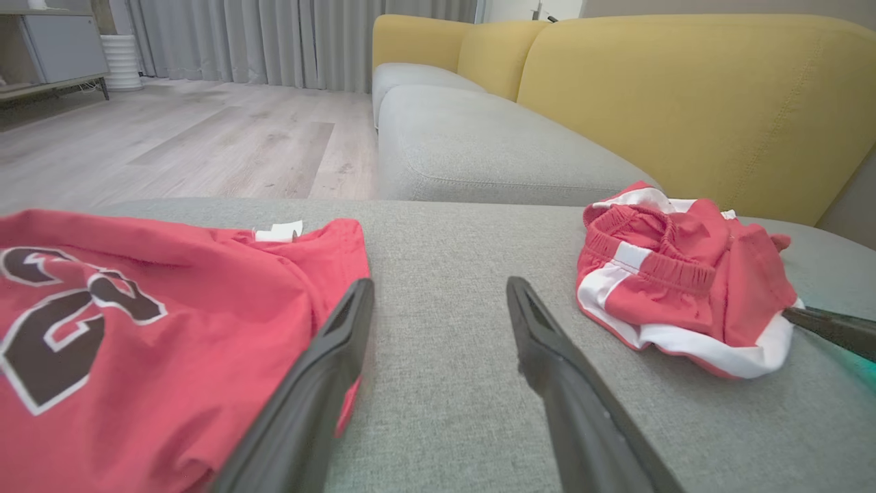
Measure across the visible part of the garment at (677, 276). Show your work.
Real span: about 15.4 cm
Endpoints: (584, 247), (782, 309)
Span in pixels = sqrt((782 - 584)^2 + (309 - 247)^2) = 207 px
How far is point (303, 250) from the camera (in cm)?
23.3
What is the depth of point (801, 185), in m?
0.60
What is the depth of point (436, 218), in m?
0.34
